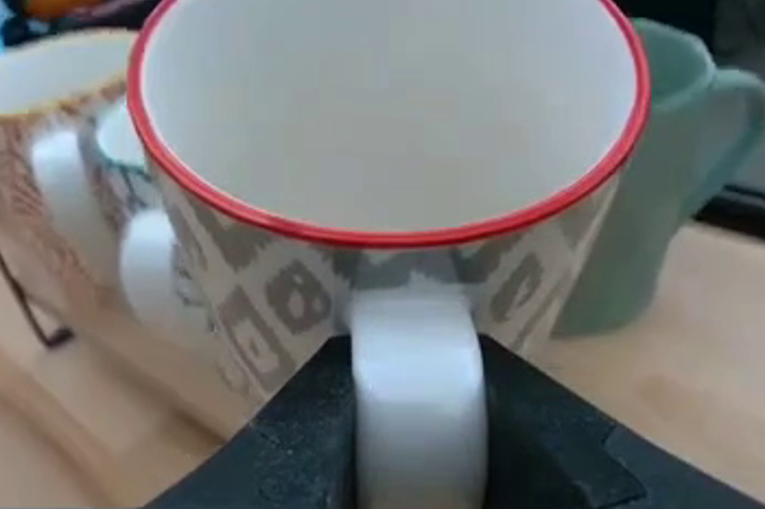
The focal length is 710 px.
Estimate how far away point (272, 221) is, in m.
0.093
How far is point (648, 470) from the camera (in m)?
0.064
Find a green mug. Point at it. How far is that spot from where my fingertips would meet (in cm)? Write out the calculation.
Where the fingertips would meet: pixel (419, 358), depth ≈ 10.9 cm
Green mug: pixel (683, 169), depth ≈ 23.8 cm
Forward = object depth - fingertip depth = 23.8 - 10.9 = 12.9 cm
Right of the fingertips ≈ 10.2 cm
Down from the fingertips ≈ -4.2 cm
Total distance = sqrt(forward^2 + right^2 + down^2) = sqrt(12.9^2 + 10.2^2 + (-4.2)^2) = 17.0 cm
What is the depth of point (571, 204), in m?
0.097
